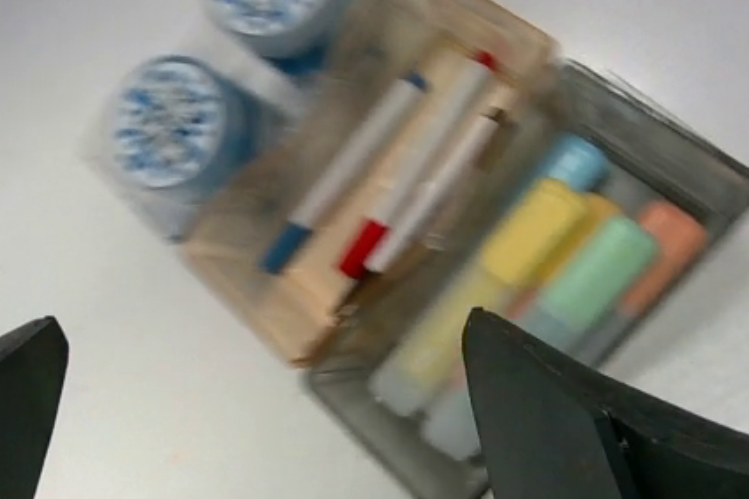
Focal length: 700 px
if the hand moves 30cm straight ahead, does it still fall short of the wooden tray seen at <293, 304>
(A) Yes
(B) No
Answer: B
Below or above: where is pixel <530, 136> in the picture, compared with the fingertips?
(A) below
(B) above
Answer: B
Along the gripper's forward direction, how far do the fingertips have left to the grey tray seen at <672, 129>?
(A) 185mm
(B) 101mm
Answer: B
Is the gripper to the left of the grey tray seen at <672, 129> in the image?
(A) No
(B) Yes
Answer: B
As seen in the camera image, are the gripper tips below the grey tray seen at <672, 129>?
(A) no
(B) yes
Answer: B
